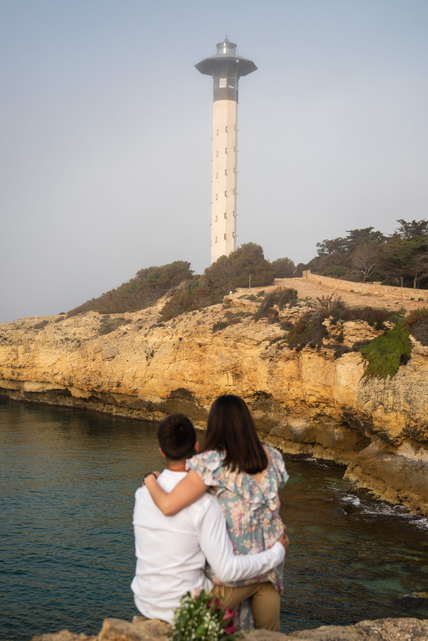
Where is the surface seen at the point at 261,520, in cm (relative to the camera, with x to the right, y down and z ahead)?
(34, 145, 338)

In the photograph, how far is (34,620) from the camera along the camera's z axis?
364 inches

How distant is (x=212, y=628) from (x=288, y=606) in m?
7.87

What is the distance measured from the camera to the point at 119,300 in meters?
43.2

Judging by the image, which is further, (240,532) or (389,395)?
(389,395)

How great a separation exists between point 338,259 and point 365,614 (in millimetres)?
41615

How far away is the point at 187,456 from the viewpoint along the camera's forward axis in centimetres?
334

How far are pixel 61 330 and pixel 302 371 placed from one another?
75.3 feet

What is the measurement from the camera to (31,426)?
29000 millimetres

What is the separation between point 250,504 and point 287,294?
26.2m

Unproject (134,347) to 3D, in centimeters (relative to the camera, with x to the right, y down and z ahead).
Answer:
(-575, 194, 3394)

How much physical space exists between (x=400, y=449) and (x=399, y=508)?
319 centimetres

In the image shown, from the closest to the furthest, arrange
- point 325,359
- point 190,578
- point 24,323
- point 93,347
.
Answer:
point 190,578, point 325,359, point 93,347, point 24,323

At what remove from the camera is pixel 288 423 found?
2498cm

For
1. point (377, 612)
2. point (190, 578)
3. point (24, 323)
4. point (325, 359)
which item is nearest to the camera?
point (190, 578)

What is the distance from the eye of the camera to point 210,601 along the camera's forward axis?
3098 millimetres

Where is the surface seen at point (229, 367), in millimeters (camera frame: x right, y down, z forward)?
(928, 2792, 27906)

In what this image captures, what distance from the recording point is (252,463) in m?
3.26

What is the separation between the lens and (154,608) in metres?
3.30

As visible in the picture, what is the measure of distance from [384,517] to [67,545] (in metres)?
9.70

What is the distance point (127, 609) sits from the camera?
9578 millimetres

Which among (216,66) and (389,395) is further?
(216,66)

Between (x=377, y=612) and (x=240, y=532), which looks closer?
(x=240, y=532)
